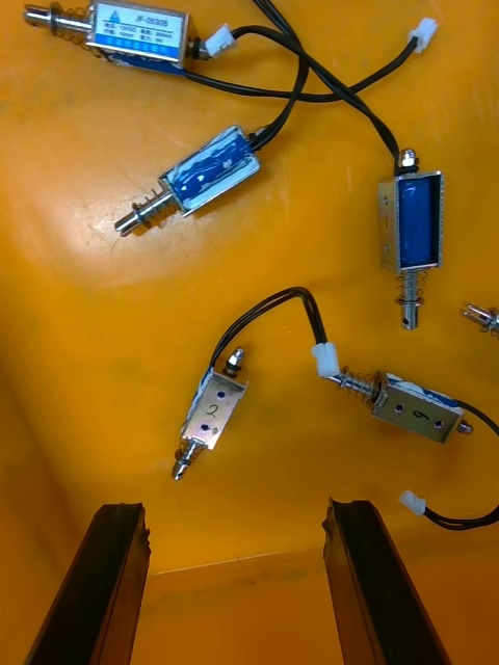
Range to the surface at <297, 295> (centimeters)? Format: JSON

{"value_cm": 14.9}

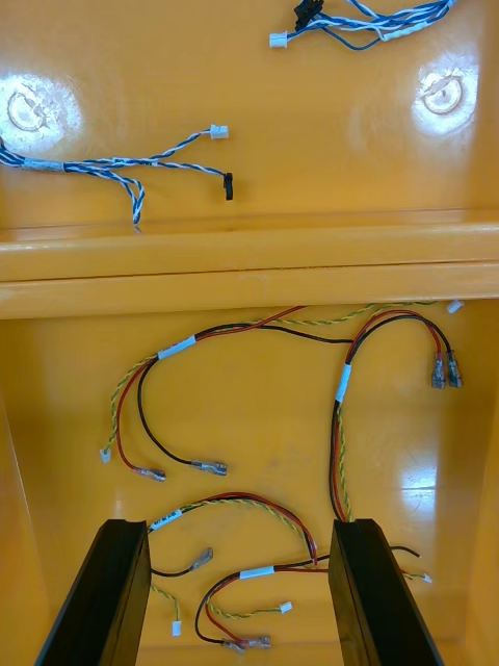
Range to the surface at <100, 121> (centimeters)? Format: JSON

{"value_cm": 20.3}

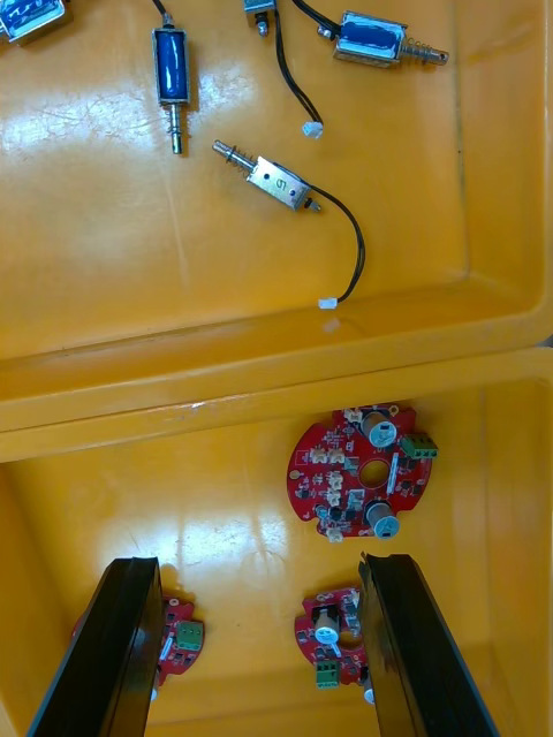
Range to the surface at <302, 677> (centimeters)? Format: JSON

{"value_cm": 33.7}

